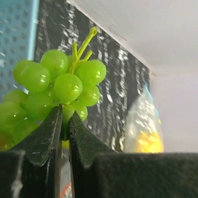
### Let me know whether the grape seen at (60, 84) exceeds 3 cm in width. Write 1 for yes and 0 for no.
0

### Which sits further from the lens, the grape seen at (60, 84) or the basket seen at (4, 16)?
The basket

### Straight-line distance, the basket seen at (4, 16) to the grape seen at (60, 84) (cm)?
~19.9 cm

